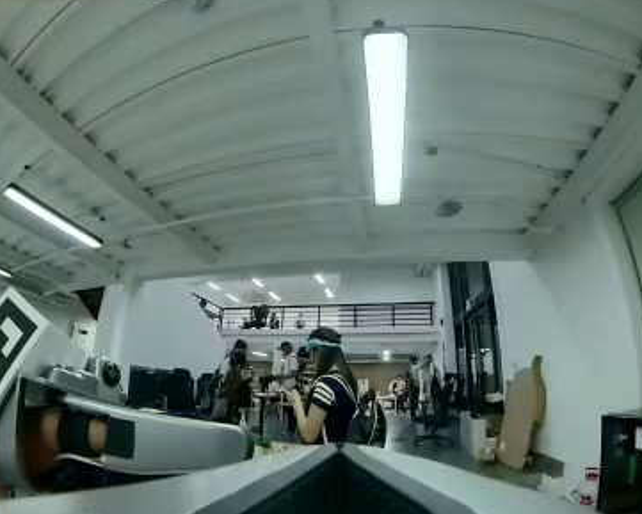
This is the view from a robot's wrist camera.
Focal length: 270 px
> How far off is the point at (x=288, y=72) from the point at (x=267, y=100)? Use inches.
Looks like 10.1 in.
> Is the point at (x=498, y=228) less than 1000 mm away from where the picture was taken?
no
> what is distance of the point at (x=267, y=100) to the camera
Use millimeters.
Approximately 1732 mm.
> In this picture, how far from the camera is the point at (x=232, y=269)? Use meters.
Close to 3.541 m.
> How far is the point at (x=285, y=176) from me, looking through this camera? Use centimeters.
It's roughly 240.1 cm from the lens.
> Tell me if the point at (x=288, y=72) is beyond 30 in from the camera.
yes
